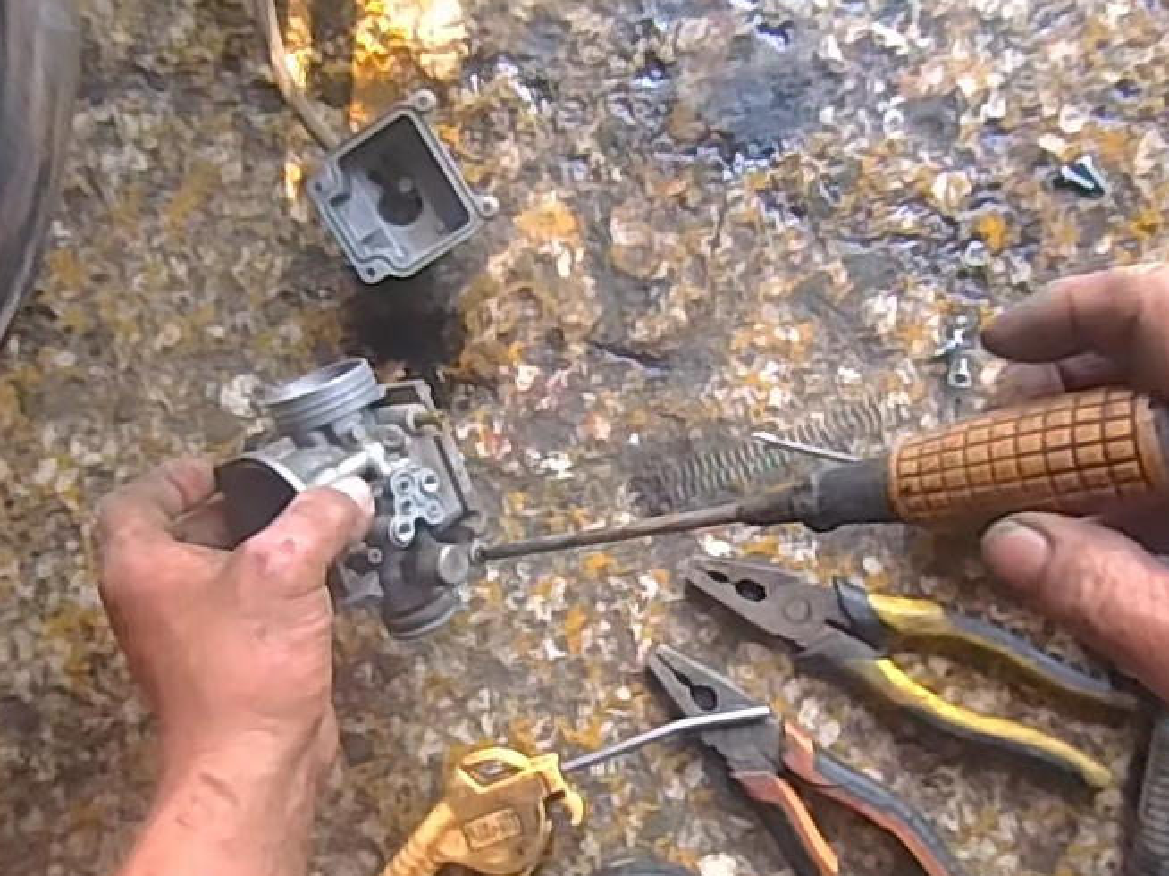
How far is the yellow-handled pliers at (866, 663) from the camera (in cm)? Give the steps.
Opposite edges: (695, 561), (1118, 717)
True size parallel to the image plane ≈ 19.8 cm
Apparent size = √((1118 − 695)² + (717 − 561)²) = 451 px
Focal length ≈ 1070 px
Distance = focal length × true size / apparent size = 1070 × 19.8 / 451 = 47.0 cm
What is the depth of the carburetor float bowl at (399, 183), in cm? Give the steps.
Opposite edges: (333, 242), (453, 159)
True size parallel to the image plane ≈ 6.5 cm
Apparent size = √((453 − 333)² + (242 − 159)²) = 146 px
Distance = focal length × true size / apparent size = 1070 × 6.5 / 146 = 47.6 cm
